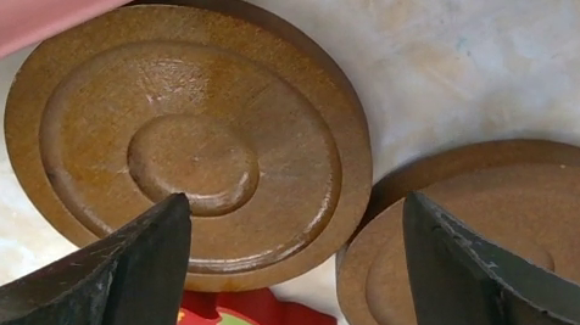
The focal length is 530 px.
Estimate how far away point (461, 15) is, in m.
0.138
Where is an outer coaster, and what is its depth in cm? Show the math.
Location: (182, 97)
Endpoints: (21, 68), (364, 204)
Apparent size = √((364 - 21)² + (204 - 68)²) = 369 px
Actual size ≈ 10.6 cm
Depth = focal length · actual size / apparent size = 530 · 10.6 / 369 = 15.2 cm
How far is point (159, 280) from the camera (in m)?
0.113
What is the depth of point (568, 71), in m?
0.146
